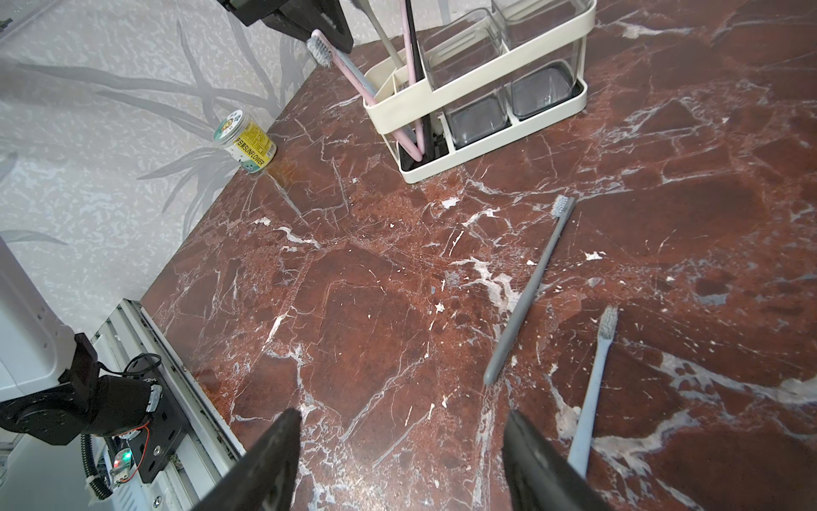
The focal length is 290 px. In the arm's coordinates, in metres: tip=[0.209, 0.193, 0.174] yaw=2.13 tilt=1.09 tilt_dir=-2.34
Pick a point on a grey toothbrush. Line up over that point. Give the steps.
Grey toothbrush: pixel (566, 203)
Going straight down, the gripper lands at: (493, 442)
Error right in the image ~ 0.102 m
Error up in the image ~ 0.183 m
Image right, in the arm's axes = (cos(yaw), sin(yaw)) = (cos(2.13), sin(2.13)) = (-0.531, 0.848)
Image up, in the arm's axes = (-sin(yaw), cos(yaw)) = (-0.848, -0.531)
Move = error right * image right + error up * image up = 0.102 * (-0.531, 0.848) + 0.183 * (-0.848, -0.531) = (-0.209, -0.011) m
Target = tip + move = (0.209, 0.193) + (-0.209, -0.011) = (0.000, 0.182) m
Length of the move = sqrt((-0.209)**2 + (-0.011)**2) = 0.209 m
Lined up before the move (within 0.02 m)? 0.209 >= 0.02, so no
